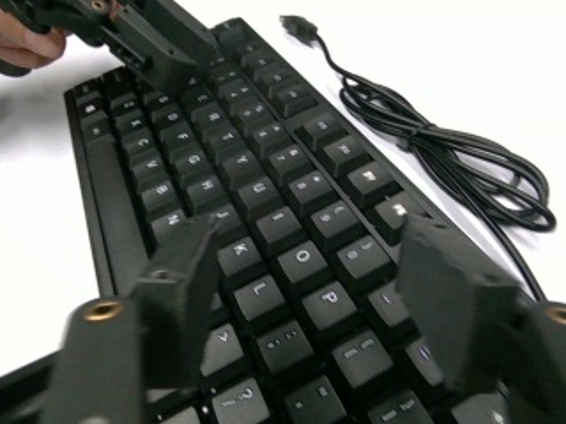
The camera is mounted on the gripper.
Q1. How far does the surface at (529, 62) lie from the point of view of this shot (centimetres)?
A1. 21.9 cm from the camera.

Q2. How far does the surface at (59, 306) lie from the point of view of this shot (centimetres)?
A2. 16.0 cm from the camera.

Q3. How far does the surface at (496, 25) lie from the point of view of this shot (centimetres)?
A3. 24.5 cm from the camera.

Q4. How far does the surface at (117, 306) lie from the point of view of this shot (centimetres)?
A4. 6.4 cm from the camera.

